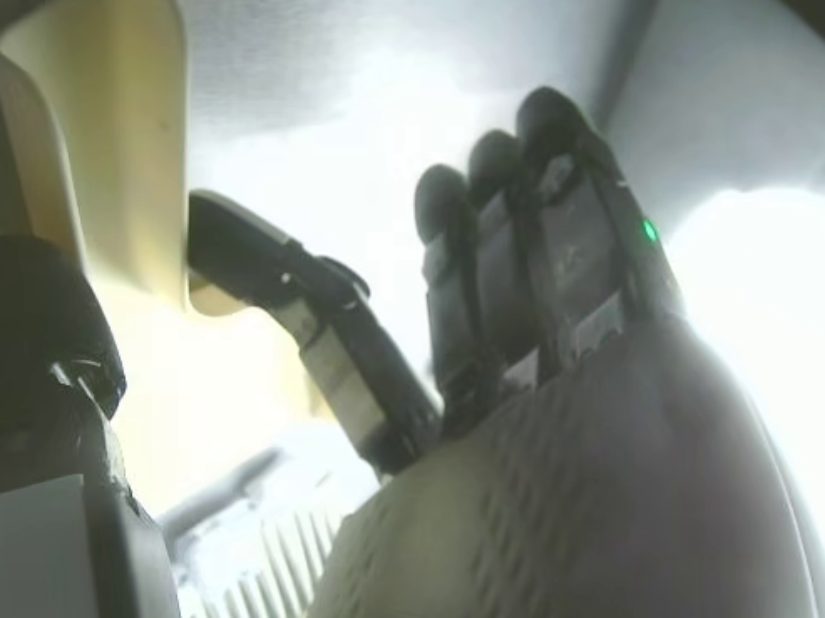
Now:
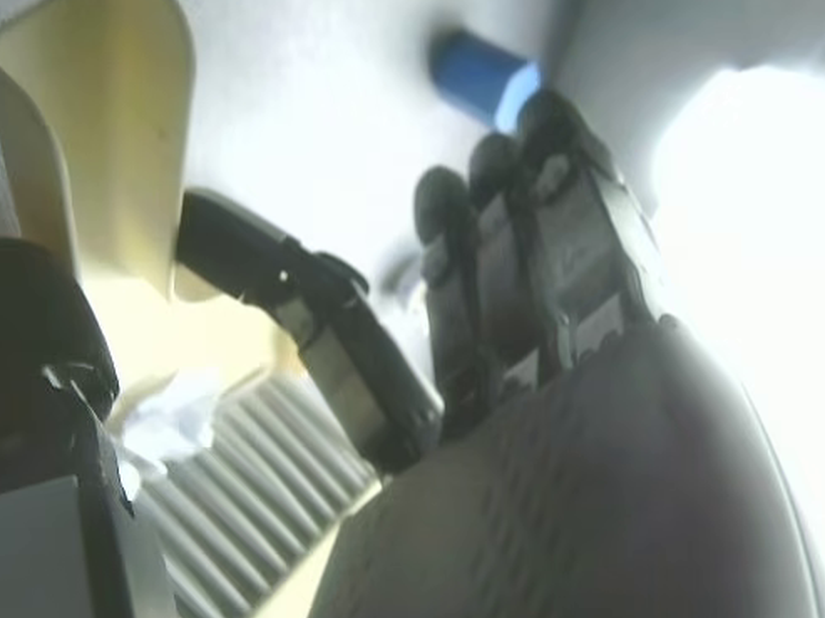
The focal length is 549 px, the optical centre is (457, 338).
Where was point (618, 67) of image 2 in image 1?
[634, 185]
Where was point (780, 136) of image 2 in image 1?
[778, 247]
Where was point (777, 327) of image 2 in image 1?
[786, 411]
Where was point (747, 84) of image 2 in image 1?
[749, 199]
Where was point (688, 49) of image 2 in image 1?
[695, 173]
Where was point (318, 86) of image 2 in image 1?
[397, 218]
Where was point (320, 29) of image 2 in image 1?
[403, 178]
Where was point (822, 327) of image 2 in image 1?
out of view
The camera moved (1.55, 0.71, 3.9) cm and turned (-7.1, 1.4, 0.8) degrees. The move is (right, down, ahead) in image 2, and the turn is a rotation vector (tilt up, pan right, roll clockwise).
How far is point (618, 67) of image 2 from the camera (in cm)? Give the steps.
In image 1: (634, 185)
Lens distortion: small
Corrected for the turn = (634, 185) rotated by (7.1, -1.4, -0.8) degrees = (624, 108)
Disparity in y = 108 - 67 = 41 px
Pixels from centre = 108 - 338 = -230 px
Depth = (focal length * move down - pixels from centre * move ahead) / disparity = (549 * 0.71 - (-230) * 3.9) / 41 = (389.79 - (-897)) / 41 = 1286.79 / 41 = 31.4 cm
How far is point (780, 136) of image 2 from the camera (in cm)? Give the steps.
In image 1: (778, 247)
Lens distortion: small
Corrected for the turn = (778, 247) rotated by (7.1, -1.4, -0.8) degrees = (767, 173)
Disparity in y = 173 - 136 = 37 px
Pixels from centre = 173 - 338 = -165 px
Depth = (focal length * move down - pixels from centre * move ahead) / disparity = (549 * 0.71 - (-165) * 3.9) / 37 = (389.79 - (-643.5)) / 37 = 1033.29 / 37 = 27.9 cm
